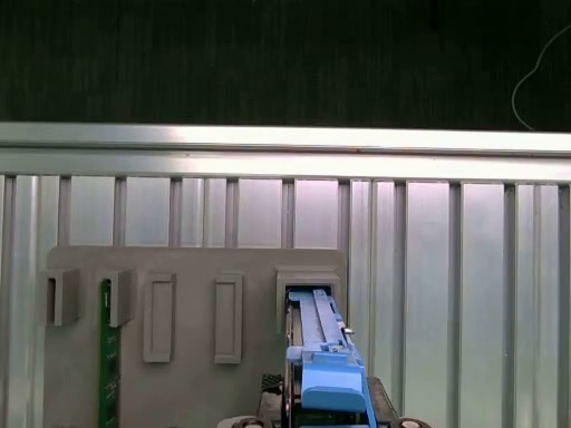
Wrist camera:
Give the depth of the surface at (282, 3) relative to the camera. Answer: 109.9 centimeters
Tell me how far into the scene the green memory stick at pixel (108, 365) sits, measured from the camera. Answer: 29.0 centimeters
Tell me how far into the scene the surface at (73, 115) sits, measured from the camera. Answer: 110.7 centimeters
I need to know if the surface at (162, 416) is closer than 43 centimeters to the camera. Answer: yes
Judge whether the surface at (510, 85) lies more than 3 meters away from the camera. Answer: no
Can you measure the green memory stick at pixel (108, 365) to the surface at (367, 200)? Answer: 20.5 centimeters
